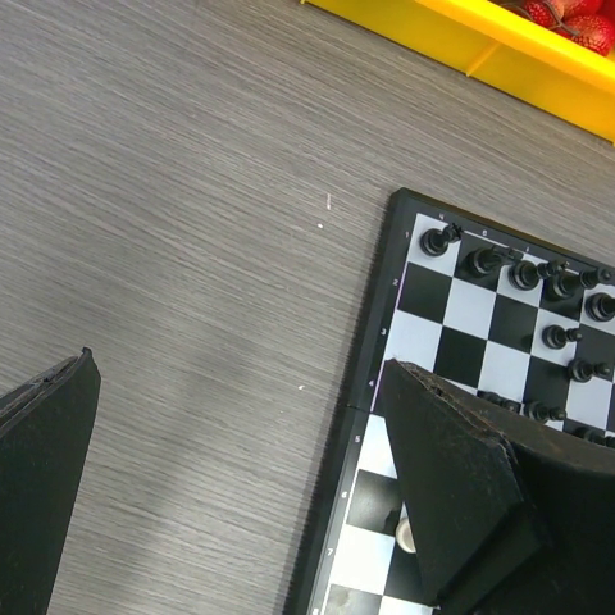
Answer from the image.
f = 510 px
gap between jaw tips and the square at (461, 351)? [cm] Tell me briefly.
approx 20.2 centimeters
